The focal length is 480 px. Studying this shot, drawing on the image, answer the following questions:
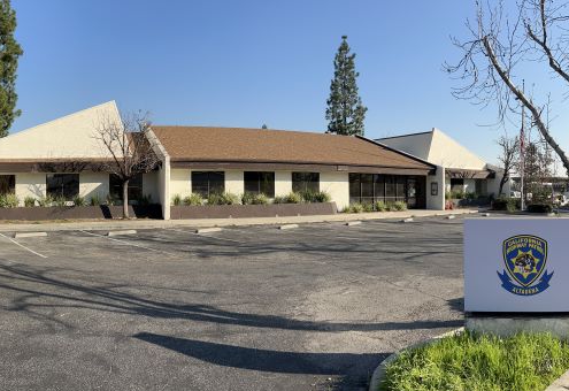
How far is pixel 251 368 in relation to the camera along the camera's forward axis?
4943 millimetres

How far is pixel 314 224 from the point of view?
23.1 metres

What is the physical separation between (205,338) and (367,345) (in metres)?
1.96

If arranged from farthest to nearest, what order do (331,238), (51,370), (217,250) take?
(331,238), (217,250), (51,370)

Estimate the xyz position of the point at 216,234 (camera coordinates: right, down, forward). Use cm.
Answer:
(-266, 150, 1868)

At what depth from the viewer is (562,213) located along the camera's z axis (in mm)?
36903

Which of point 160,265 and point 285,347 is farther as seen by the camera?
point 160,265

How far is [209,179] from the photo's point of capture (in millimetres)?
27770

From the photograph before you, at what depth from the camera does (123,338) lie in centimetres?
583

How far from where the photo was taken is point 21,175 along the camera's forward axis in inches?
997

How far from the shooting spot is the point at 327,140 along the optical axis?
125 ft

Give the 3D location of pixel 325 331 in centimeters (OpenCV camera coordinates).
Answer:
(54, 177, 622)

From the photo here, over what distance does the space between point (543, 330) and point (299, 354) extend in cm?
267

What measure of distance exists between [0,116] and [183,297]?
1204 inches

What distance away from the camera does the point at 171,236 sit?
1783 cm

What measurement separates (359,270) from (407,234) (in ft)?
29.2

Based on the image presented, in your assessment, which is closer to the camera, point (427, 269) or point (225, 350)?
point (225, 350)

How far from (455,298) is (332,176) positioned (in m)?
24.0

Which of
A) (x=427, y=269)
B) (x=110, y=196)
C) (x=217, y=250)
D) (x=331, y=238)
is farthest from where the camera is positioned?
(x=110, y=196)

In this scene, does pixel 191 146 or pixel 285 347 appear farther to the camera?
pixel 191 146

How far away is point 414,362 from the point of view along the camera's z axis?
14.7 feet

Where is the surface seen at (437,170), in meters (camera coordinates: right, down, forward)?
(11.89, -1.93, 37.12)

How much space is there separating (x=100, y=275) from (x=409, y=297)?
243 inches
